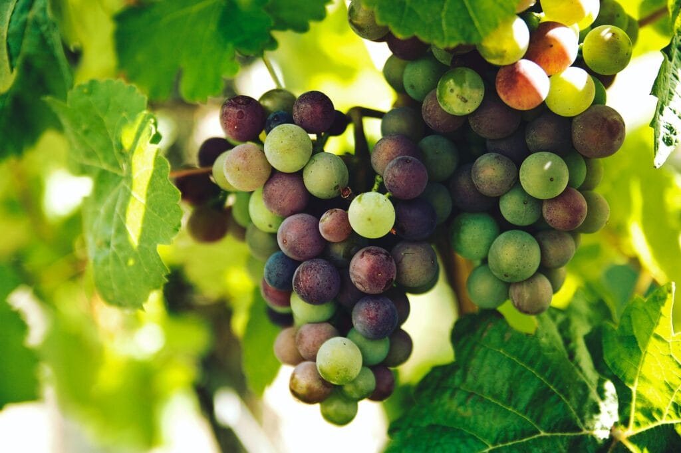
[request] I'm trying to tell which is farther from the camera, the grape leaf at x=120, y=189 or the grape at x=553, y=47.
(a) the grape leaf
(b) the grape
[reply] (a)
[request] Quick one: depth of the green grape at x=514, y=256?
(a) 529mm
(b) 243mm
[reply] (b)
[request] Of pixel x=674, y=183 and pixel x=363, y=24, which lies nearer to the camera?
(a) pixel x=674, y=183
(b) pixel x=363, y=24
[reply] (b)
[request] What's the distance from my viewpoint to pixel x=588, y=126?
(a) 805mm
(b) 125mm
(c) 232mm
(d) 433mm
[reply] (c)
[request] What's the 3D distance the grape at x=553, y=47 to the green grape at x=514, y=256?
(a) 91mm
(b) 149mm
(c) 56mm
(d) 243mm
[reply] (c)
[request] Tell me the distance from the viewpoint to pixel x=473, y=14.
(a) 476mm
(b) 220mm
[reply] (b)
